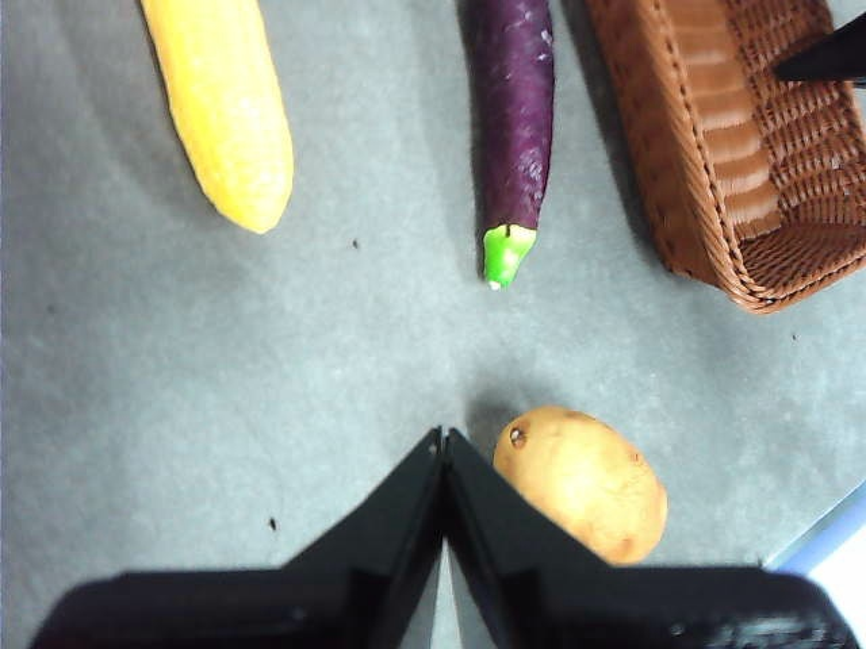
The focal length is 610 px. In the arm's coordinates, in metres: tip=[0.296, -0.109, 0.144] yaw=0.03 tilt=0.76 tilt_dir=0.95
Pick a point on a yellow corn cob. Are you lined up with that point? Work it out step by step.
Yellow corn cob: pixel (211, 41)
Where the gripper would land, going straight down: (279, 456)
Error right in the image ≈ -0.043 m
Error up in the image ≈ 0.143 m
Image right, in the arm's axes = (cos(yaw), sin(yaw)) = (cos(0.03), sin(0.03)) = (1.000, 0.030)
Image up, in the arm's axes = (-sin(yaw), cos(yaw)) = (-0.030, 1.000)
Move = error right · image right + error up · image up = -0.043 · (1.000, 0.030) + 0.143 · (-0.030, 1.000) = (-0.047, 0.142) m
New position = tip + move = (0.296, -0.109) + (-0.047, 0.142) = (0.249, 0.033) m
Distance to move = √((-0.047)² + 0.142²) = 0.150 m
Lined up (within 0.02 m)? 0.150 ≥ 0.02, so no
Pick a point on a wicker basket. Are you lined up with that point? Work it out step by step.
Wicker basket: pixel (750, 161)
Where the gripper would land, going straight down: (279, 456)
Error right in the image ≈ 0.321 m
Error up in the image ≈ 0.204 m
Image right, in the arm's axes = (cos(yaw), sin(yaw)) = (cos(0.03), sin(0.03)) = (1.000, 0.030)
Image up, in the arm's axes = (-sin(yaw), cos(yaw)) = (-0.030, 1.000)
Move = error right · image right + error up · image up = 0.321 · (1.000, 0.030) + 0.204 · (-0.030, 1.000) = (0.315, 0.214) m
New position = tip + move = (0.296, -0.109) + (0.315, 0.214) = (0.611, 0.105) m
Distance to move = √(0.315² + 0.214²) = 0.381 m
Lined up (within 0.02 m)? 0.381 ≥ 0.02, so no
